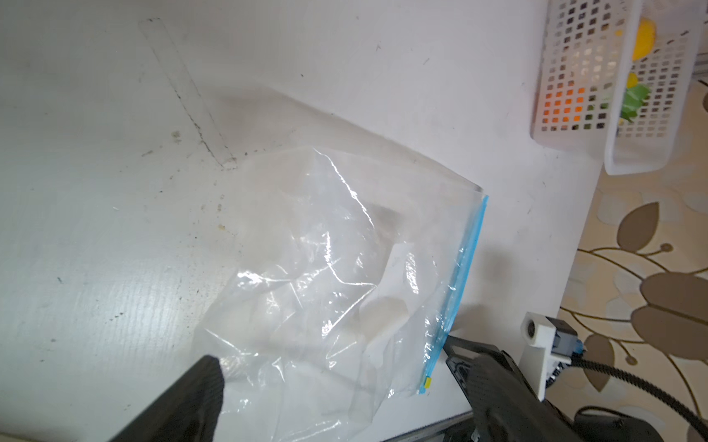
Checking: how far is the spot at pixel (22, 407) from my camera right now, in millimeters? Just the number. 154
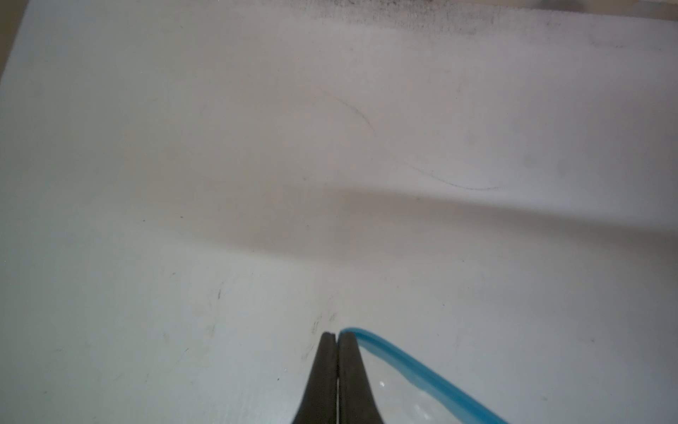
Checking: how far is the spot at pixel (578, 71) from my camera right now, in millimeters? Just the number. 185
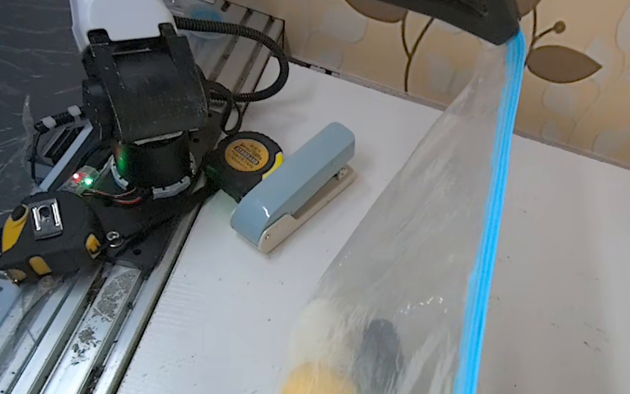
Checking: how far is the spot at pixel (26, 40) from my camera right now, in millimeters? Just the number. 662
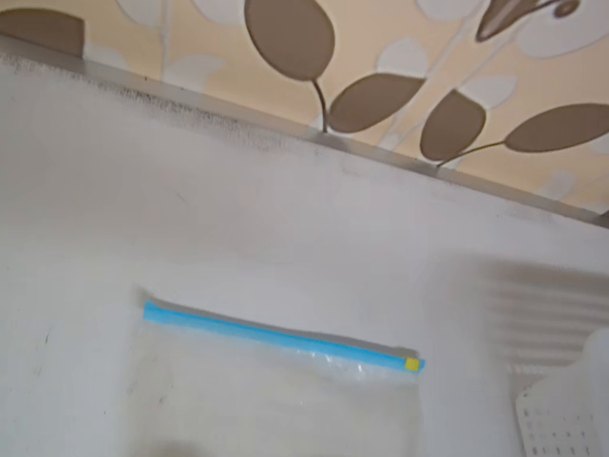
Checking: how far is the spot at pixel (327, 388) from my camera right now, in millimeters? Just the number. 347
